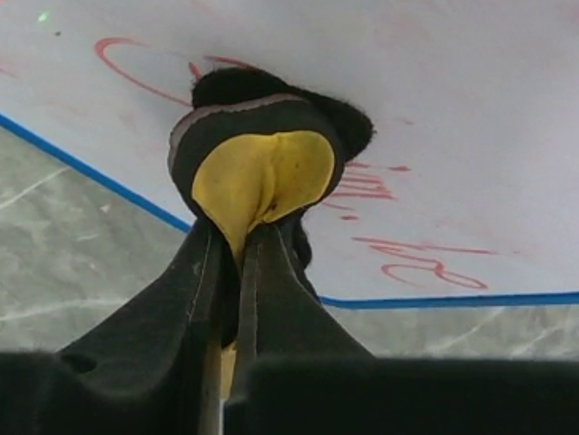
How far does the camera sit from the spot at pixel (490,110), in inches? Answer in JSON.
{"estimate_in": 5.0}

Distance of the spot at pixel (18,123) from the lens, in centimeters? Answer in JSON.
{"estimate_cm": 19.4}

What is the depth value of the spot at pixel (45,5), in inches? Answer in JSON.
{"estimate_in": 5.6}

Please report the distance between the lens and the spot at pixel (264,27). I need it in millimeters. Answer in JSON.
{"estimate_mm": 127}

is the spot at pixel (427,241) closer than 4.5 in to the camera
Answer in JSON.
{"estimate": false}

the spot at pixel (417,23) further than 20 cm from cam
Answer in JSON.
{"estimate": false}

